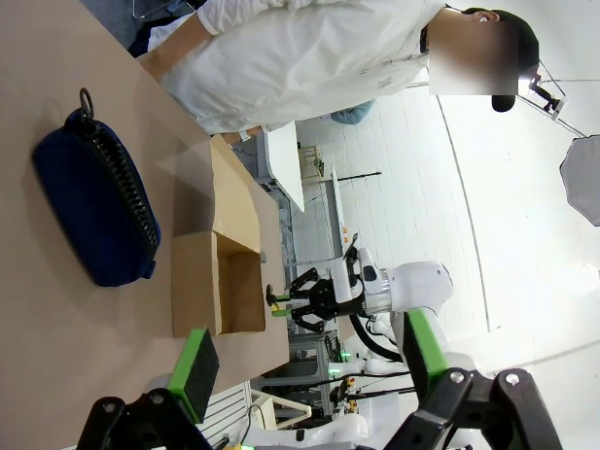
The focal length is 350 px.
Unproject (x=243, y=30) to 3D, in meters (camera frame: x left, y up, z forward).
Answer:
(0.118, 0.404, 0.651)

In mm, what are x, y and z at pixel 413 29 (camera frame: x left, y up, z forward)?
(-243, 421, 650)

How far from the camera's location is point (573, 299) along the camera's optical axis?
3.502m

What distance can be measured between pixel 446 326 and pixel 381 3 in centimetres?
414.6

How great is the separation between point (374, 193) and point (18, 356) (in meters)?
4.569

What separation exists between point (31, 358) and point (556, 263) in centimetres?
497.3

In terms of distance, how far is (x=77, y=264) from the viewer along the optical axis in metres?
0.375

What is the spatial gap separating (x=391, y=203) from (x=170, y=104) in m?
4.139

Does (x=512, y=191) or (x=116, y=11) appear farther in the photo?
(x=512, y=191)

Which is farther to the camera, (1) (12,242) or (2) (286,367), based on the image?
(2) (286,367)

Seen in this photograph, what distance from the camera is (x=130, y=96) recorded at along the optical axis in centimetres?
51.9

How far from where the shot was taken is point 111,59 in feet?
1.524

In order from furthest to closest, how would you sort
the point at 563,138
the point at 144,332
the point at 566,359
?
the point at 563,138 > the point at 566,359 > the point at 144,332

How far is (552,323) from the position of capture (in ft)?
11.621

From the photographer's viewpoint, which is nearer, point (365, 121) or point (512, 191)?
point (512, 191)

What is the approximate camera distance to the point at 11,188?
11.18 inches

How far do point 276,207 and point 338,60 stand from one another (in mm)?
702

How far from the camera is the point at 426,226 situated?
4338 millimetres

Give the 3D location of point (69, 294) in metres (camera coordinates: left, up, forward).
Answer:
(0.277, -0.082, 0.354)

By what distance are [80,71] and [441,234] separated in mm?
4426

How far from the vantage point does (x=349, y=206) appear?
464.8 centimetres

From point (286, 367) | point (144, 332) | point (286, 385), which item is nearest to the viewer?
point (144, 332)

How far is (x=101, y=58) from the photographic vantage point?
0.442 m
